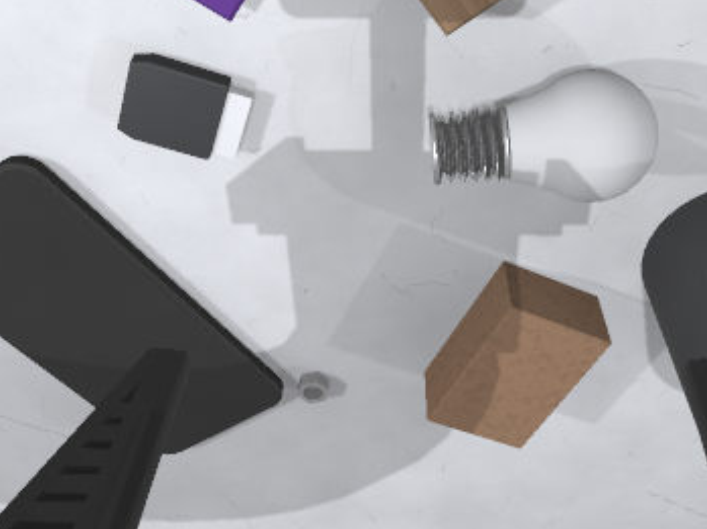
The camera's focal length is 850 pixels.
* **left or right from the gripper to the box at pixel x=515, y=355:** right
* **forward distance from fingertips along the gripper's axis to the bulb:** 5.9 inches
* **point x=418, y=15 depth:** 11.2 inches
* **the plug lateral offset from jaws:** left by 3.5 inches
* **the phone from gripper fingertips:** 10.3 inches
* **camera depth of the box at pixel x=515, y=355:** 13.4 inches
